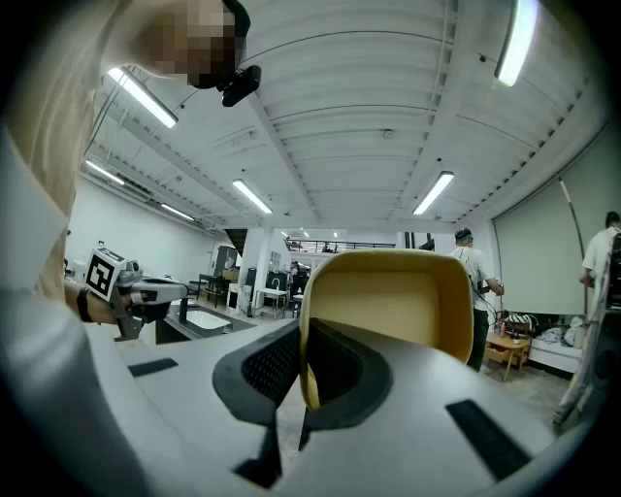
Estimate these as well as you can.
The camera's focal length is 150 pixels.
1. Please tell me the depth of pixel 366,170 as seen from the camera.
Approx. 2.08 metres
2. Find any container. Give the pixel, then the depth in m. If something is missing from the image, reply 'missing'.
389,300, 0.12 metres
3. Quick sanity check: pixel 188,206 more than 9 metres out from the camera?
No
